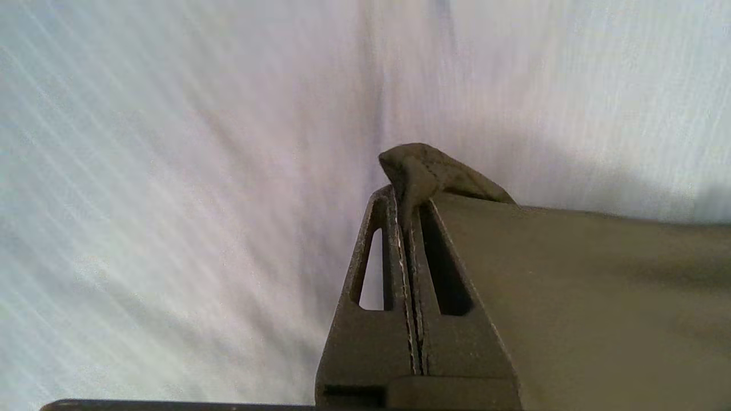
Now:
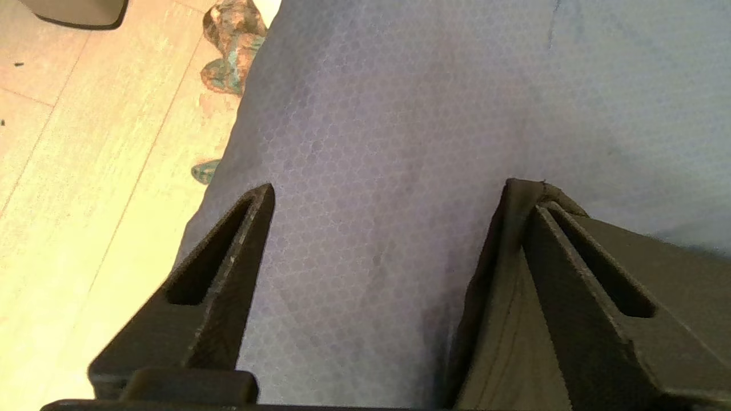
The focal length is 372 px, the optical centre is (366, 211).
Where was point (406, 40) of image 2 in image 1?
out of view
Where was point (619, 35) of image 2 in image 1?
out of view
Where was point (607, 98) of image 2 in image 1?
out of view
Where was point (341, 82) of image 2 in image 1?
out of view
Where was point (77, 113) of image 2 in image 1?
out of view
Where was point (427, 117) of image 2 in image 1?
out of view
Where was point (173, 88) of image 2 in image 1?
out of view
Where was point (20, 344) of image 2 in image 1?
out of view
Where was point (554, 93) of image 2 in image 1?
out of view
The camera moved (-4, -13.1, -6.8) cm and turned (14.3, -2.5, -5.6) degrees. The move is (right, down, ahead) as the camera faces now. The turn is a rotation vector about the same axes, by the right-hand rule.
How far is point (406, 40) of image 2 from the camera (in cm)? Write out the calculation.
In image 1: out of view, so can't triangulate
Depth by eye ~ 22.5 cm
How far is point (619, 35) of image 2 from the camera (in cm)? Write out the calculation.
In image 1: out of view, so can't triangulate
Depth by eye ~ 25.8 cm
